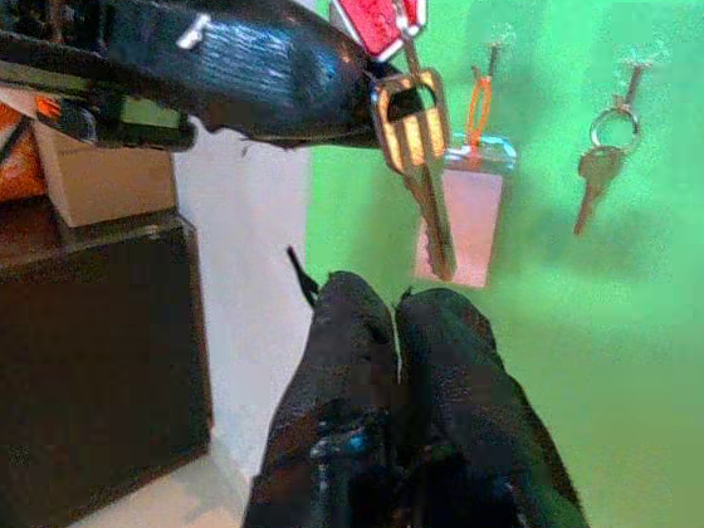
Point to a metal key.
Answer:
[418, 150]

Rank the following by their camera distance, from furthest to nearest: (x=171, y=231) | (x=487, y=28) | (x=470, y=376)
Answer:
(x=171, y=231), (x=487, y=28), (x=470, y=376)

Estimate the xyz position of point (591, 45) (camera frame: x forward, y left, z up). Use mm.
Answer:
(243, -117, 106)

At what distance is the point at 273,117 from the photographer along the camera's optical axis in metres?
0.10

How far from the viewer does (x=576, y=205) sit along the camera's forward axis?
27.1cm

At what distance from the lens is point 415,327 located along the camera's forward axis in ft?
0.26

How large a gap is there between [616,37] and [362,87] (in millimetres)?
194

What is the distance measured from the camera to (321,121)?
10.1cm

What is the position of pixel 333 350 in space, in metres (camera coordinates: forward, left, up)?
(0.070, 0.003, -0.012)

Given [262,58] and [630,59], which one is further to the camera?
[630,59]

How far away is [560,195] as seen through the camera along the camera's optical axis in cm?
27.7

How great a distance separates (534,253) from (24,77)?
26.6 cm

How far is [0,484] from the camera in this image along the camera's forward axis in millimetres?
807

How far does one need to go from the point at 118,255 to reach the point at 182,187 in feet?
0.48

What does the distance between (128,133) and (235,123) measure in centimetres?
4.3

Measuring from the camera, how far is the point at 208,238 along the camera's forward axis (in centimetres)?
79.1

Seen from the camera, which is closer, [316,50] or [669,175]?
[316,50]

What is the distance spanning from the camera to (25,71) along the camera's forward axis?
102 mm
